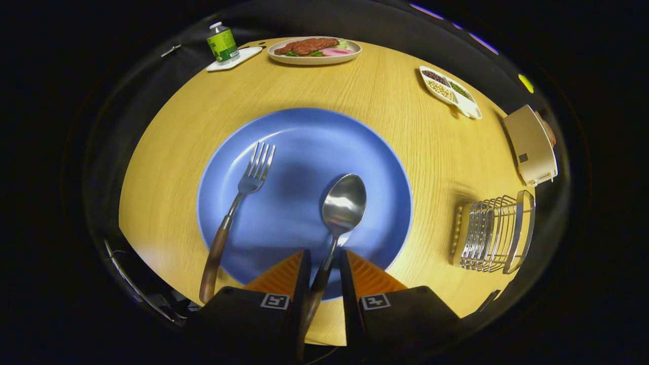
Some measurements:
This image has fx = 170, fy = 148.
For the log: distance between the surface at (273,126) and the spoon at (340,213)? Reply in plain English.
Taking depth into account, the surface at (273,126) and the spoon at (340,213) are 133 mm apart.
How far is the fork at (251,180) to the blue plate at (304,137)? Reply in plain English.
Measured in 3D, the distance from the fork at (251,180) to the blue plate at (304,137) is 82 mm.
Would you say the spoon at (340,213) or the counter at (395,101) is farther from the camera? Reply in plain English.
When the spoon at (340,213) and the counter at (395,101) are compared by camera distance, the farther is the counter.
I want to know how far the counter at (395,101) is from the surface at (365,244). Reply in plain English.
The vector from the counter at (395,101) to the surface at (365,244) has a length of 240 mm.
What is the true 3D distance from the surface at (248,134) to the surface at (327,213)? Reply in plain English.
The surface at (248,134) and the surface at (327,213) are 132 mm apart.
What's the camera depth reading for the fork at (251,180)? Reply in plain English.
From the look of it, the fork at (251,180) is 165 mm from the camera.
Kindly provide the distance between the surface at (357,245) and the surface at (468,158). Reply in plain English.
The surface at (357,245) and the surface at (468,158) are 234 mm apart.
